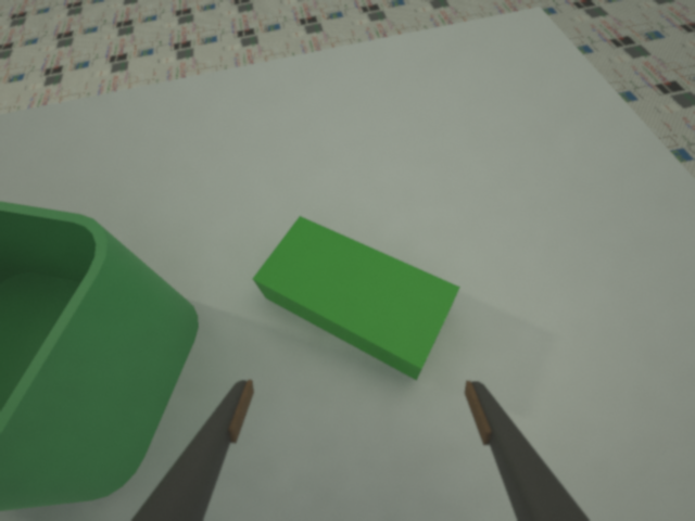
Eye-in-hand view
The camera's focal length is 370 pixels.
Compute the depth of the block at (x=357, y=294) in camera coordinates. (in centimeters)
19.0cm or so.
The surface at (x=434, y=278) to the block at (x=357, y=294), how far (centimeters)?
It comes to 4.1cm.
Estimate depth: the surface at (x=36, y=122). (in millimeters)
323mm.
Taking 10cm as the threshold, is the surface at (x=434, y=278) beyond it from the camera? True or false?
true
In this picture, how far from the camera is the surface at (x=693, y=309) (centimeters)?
Estimated at 20.0cm.
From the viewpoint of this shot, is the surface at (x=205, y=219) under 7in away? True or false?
false
